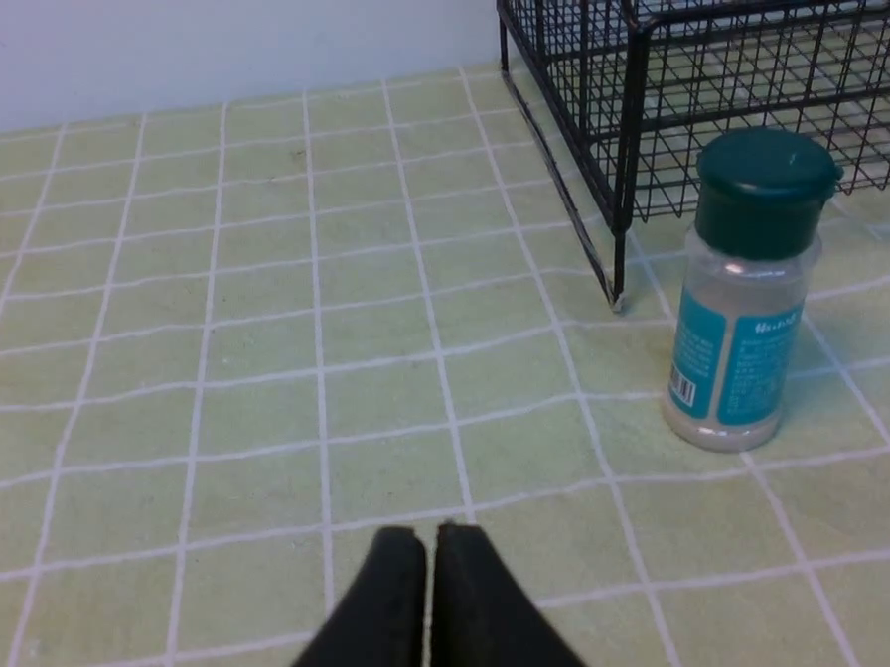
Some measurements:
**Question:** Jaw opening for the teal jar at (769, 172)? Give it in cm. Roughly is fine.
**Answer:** Around 3 centimetres, I'd say.

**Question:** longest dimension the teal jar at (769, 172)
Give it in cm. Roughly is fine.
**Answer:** Looks like 11 centimetres.

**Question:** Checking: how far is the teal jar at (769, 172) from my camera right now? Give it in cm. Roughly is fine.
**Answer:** Roughly 25 centimetres from the viewpoint.

